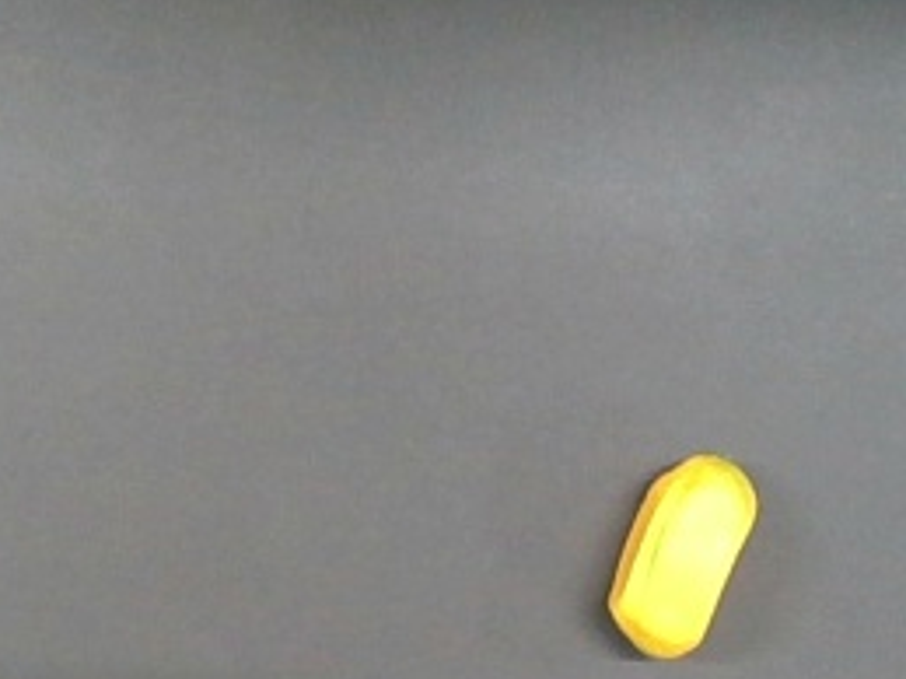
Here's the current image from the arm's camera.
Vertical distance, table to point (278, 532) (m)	0.00
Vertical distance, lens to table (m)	0.56
